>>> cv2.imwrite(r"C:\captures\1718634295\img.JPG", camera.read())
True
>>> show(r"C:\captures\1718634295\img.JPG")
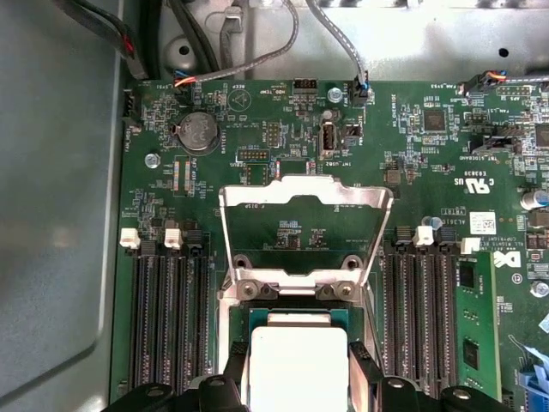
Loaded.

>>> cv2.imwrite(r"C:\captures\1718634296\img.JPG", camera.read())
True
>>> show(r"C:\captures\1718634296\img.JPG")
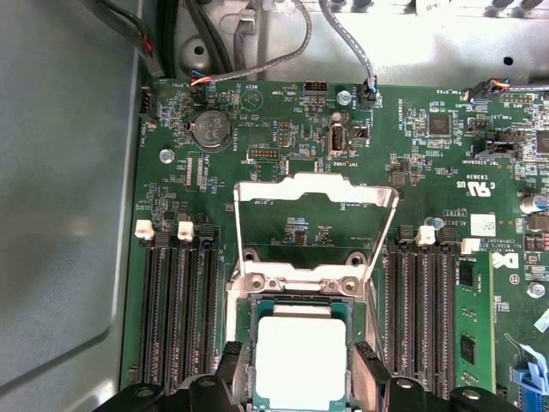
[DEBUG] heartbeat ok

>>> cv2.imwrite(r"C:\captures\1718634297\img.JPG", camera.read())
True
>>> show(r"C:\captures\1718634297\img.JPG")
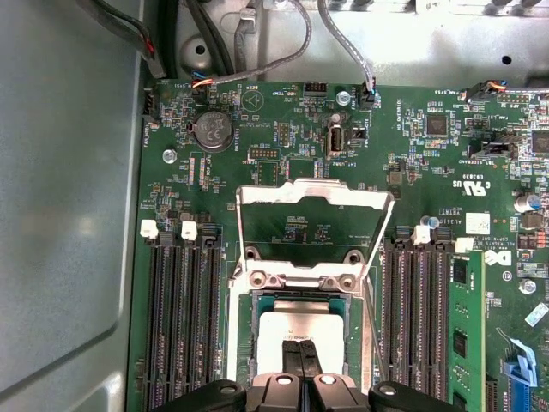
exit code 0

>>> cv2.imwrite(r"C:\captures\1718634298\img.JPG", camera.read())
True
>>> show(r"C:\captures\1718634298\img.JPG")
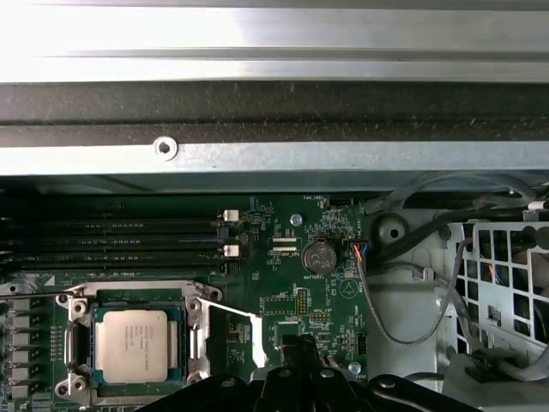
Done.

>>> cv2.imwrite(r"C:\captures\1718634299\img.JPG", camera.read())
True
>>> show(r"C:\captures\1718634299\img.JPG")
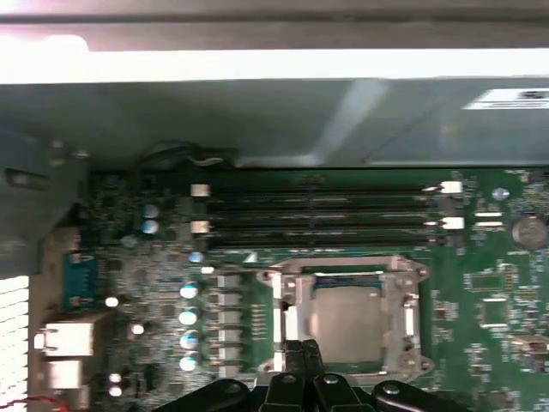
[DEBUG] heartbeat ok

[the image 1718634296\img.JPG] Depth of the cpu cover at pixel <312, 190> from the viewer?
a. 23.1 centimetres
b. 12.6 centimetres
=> b
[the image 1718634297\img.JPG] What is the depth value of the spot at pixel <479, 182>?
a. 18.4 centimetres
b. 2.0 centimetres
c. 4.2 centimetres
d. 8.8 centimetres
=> a
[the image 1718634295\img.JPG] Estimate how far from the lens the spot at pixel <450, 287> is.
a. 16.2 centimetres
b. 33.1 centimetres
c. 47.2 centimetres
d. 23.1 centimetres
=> a
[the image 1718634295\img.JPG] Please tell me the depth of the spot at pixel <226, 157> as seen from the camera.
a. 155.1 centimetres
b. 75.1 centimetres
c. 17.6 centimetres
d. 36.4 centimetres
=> c
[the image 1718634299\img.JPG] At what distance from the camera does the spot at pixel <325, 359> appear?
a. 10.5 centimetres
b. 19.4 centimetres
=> b
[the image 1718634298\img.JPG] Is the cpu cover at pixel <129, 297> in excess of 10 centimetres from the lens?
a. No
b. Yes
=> b
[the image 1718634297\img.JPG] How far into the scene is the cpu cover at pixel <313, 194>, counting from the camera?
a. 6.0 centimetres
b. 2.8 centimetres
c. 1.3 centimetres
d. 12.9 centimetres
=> d
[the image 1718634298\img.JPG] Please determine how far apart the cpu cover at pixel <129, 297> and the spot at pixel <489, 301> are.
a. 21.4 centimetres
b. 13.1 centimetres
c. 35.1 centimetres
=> a
